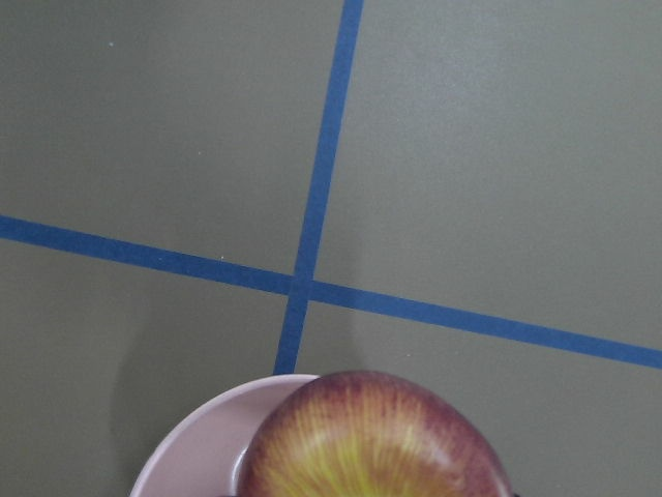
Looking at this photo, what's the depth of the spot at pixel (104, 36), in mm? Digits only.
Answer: 226
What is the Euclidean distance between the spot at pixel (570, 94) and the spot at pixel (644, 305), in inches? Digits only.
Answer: 4.8
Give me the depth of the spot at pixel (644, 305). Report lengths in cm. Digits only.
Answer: 26.3
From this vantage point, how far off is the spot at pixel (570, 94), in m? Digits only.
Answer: 0.263
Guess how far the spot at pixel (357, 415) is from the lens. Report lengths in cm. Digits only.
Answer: 16.8
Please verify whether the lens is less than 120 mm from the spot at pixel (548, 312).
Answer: No.
